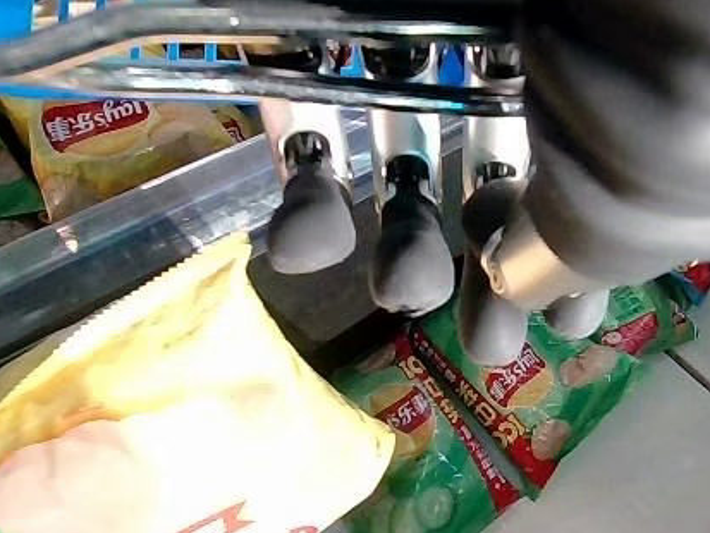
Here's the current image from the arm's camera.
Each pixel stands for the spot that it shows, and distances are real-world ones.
The Euclidean distance from the spot at (x=303, y=107) to the spot at (x=212, y=6) measures 5 cm.
The Euclidean distance from the spot at (x=18, y=104) to the spot at (x=406, y=282) measures 52 cm.
The Euclidean distance from the spot at (x=678, y=248) to the spot at (x=296, y=116) measures 10 cm.
From the viewpoint of this photo, the spot at (x=296, y=116) is 14 cm away.
Between the spot at (x=678, y=248) and the spot at (x=681, y=360), the one closer to the camera is the spot at (x=678, y=248).
Between the spot at (x=303, y=107) and the spot at (x=18, y=104), the one more in the foreground is the spot at (x=303, y=107).
